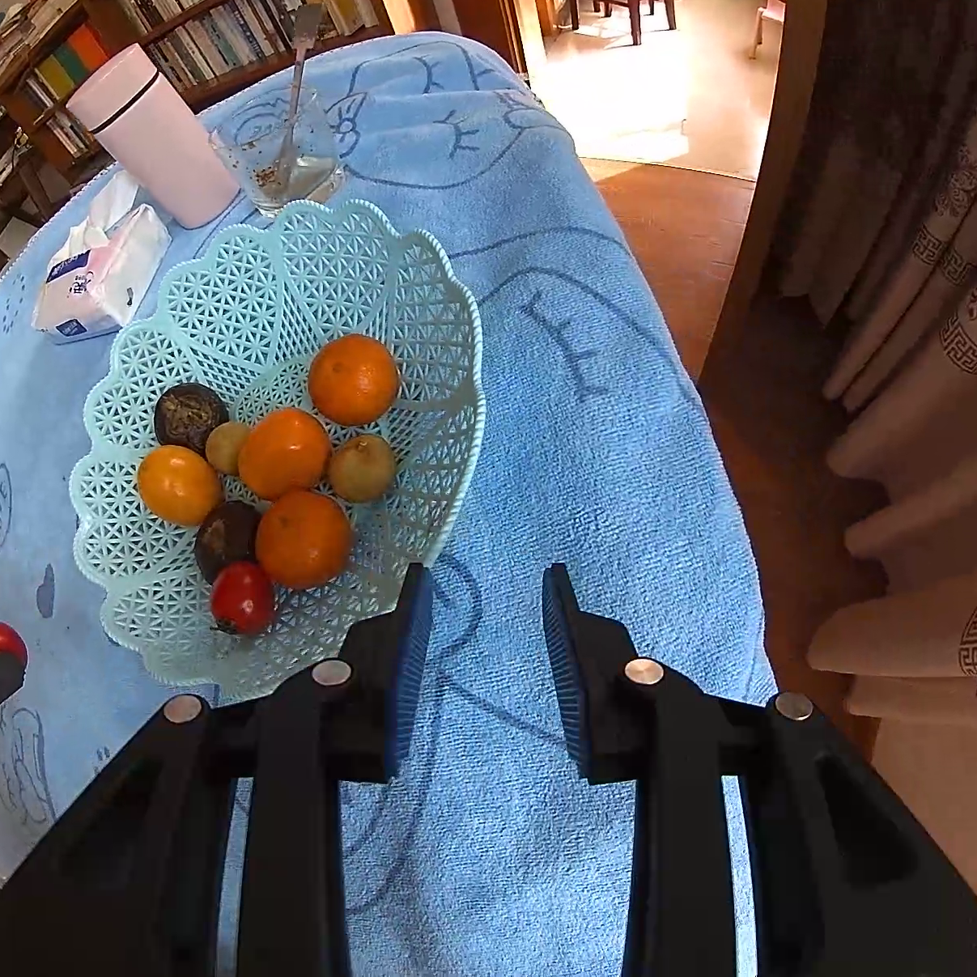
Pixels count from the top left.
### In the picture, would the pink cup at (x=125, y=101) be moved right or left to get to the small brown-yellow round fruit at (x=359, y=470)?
right

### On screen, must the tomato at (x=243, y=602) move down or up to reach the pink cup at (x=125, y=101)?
up

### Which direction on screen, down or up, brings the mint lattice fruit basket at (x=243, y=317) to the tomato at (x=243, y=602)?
down

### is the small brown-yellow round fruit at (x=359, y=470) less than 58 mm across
yes

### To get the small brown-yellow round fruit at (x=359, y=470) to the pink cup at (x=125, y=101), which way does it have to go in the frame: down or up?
up

